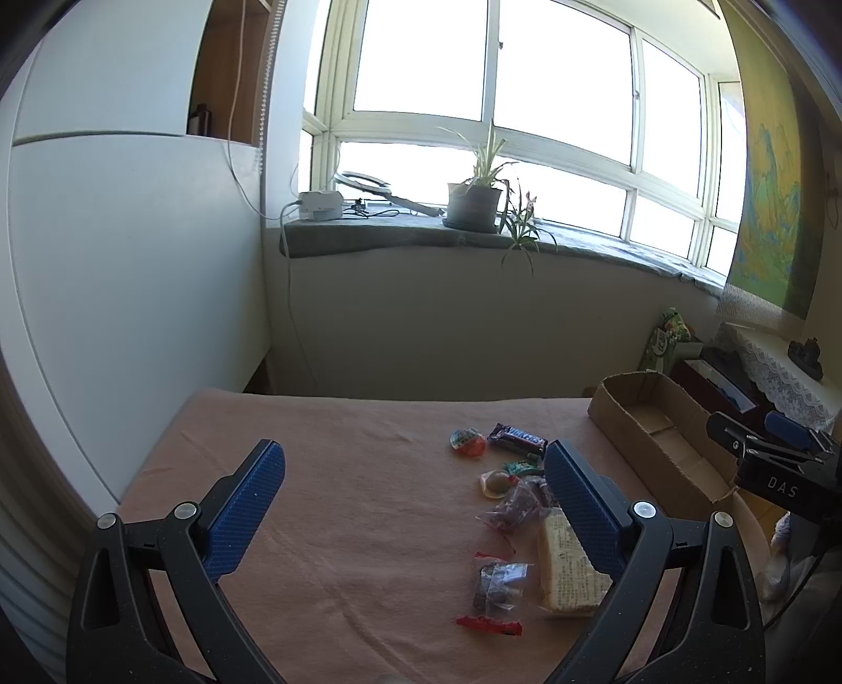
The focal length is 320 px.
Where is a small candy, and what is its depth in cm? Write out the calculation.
Pixel: (469, 442)
Opposite edges: (451, 436), (486, 446)
Size in the image = sqrt((486 - 451)^2 + (446 - 436)^2) = 36 px
True size: about 4.4 cm
Depth = focal length * true size / size in the image = 320 * 4.4 / 36 = 39.1 cm
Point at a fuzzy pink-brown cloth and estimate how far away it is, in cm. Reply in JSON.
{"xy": [355, 578], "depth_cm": 22.1}
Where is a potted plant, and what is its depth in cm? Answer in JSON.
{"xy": [474, 198], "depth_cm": 69.1}
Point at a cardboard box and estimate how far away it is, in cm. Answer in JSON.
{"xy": [647, 416], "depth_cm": 42.7}
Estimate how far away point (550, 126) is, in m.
1.22
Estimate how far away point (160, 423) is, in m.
0.34
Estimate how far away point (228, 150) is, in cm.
42.9
